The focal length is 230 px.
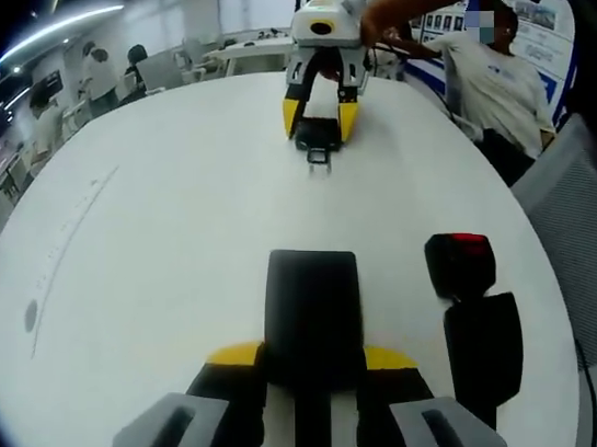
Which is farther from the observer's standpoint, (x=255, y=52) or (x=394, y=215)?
(x=255, y=52)

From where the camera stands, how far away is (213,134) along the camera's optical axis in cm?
30.3

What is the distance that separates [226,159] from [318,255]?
18.7 cm

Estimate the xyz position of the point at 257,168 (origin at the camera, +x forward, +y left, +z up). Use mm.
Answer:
(240, 43, 59)

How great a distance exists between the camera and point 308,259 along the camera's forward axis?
0.12 meters

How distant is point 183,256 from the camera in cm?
16.8

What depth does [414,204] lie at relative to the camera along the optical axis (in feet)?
0.67

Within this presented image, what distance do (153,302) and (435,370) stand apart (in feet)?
0.66

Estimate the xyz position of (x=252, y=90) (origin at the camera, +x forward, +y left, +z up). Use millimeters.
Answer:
(447, 104, 296)

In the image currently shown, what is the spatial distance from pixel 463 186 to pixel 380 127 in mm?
152

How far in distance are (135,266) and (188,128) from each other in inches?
10.07

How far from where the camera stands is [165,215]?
198 mm

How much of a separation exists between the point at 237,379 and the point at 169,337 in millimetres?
85

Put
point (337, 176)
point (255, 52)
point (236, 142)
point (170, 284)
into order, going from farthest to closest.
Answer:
point (255, 52), point (236, 142), point (337, 176), point (170, 284)

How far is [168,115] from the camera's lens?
0.39 m

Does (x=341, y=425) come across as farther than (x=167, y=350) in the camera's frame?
No

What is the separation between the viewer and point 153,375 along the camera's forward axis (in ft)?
0.35

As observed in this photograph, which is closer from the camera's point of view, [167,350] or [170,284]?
[167,350]

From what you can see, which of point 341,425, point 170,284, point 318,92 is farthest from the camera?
point 318,92

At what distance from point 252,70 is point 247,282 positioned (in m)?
3.80

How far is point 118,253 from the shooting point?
16.9 centimetres

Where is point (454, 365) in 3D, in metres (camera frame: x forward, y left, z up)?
(0.102, -0.098, -0.089)

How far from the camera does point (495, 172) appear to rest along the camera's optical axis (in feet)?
0.85
